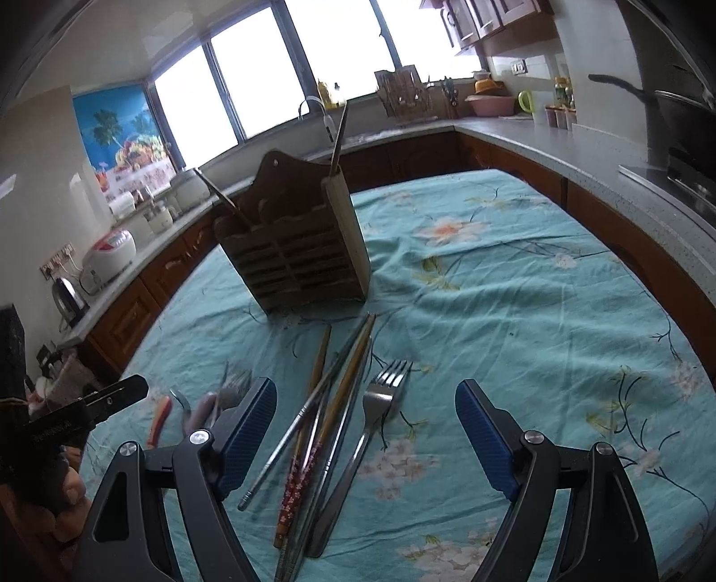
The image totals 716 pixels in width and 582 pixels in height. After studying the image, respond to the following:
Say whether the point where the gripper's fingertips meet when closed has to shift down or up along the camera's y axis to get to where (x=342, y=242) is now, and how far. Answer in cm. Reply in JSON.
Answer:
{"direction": "up", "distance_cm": 10.0}

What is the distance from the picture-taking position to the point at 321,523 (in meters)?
0.140

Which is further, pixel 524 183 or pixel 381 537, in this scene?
pixel 524 183

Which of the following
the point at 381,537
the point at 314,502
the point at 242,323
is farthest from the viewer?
the point at 242,323

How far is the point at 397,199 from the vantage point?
1.701ft

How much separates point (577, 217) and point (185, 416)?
712 mm

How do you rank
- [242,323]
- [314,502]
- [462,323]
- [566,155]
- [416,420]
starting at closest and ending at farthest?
[314,502] → [416,420] → [462,323] → [242,323] → [566,155]

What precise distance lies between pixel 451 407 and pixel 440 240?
9.63 inches

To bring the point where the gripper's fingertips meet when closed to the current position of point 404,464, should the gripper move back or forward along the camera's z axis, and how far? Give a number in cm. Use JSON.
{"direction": "forward", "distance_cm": 3.2}

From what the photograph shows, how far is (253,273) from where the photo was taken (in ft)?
1.014

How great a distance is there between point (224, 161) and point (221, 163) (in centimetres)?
3.6

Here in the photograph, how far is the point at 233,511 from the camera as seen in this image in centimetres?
15.4

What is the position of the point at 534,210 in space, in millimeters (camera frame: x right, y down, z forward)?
(269, -152, 356)

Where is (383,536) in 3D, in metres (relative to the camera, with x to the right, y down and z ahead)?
(0.012, 0.140, 0.125)

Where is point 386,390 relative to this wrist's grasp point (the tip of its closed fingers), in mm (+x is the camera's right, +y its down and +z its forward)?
(16, 28, 76)

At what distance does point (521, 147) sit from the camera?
0.517 m

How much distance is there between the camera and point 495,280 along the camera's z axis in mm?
269

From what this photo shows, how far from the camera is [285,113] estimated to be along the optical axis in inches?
65.39

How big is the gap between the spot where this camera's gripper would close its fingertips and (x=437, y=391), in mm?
93

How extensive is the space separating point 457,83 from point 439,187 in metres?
1.426

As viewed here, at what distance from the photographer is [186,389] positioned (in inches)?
10.99

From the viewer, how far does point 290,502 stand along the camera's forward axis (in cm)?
15.0

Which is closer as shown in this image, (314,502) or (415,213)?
(314,502)

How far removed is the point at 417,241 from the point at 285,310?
19.8cm

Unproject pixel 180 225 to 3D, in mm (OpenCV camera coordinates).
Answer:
(-998, -440, 1212)

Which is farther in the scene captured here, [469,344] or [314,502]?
[469,344]

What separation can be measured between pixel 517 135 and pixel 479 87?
1.058 m
